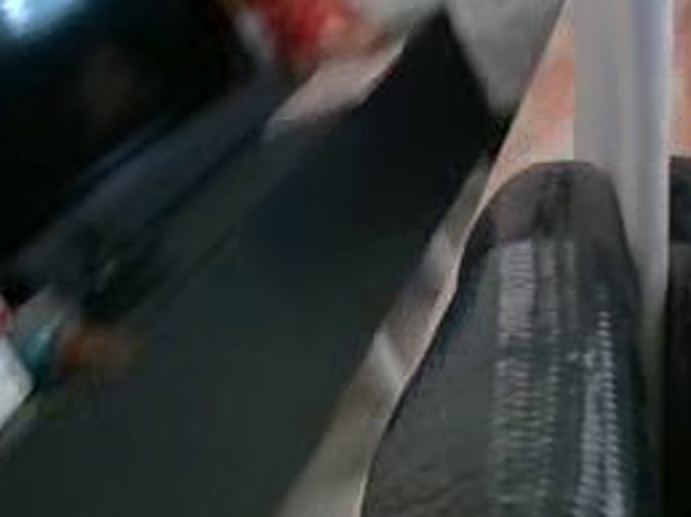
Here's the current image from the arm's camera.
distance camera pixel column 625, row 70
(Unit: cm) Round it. Looks like 7 cm.
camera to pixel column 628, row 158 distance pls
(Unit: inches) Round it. Pixel column 628, row 158 sits about 3 in away.
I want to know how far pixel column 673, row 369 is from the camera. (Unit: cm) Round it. About 7 cm.
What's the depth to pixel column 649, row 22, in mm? Its depth is about 69 mm.
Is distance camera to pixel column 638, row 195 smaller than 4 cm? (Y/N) N
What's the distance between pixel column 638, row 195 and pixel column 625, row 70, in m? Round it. Somewhere around 0.01 m.
